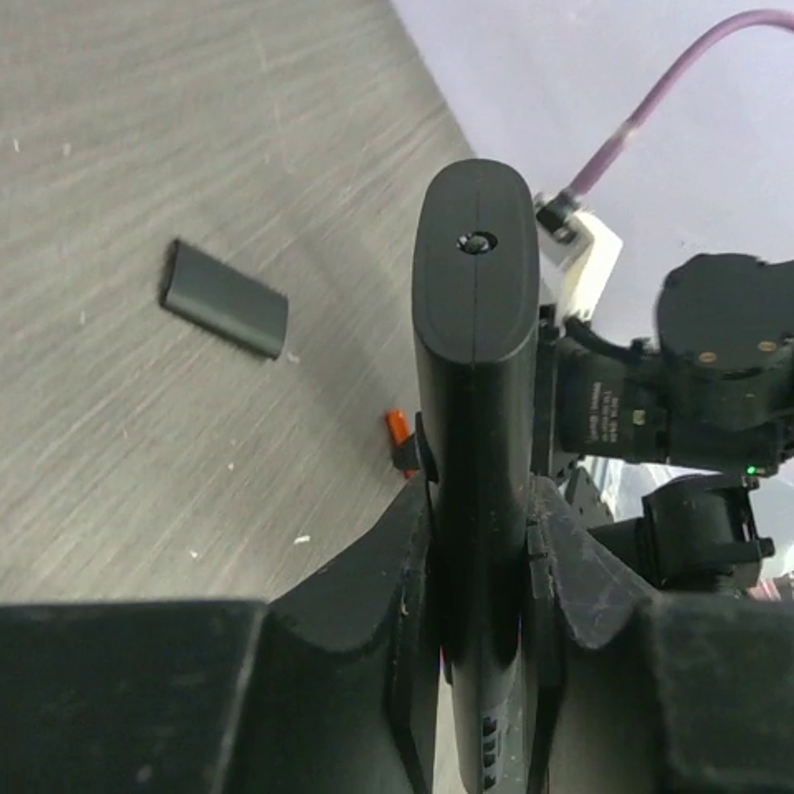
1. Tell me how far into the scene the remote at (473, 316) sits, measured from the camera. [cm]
About 8.0 centimetres
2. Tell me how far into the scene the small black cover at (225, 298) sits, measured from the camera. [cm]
About 33.7 centimetres
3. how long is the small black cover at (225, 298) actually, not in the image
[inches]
About 2.5 inches
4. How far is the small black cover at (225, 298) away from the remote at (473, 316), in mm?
About 287 millimetres
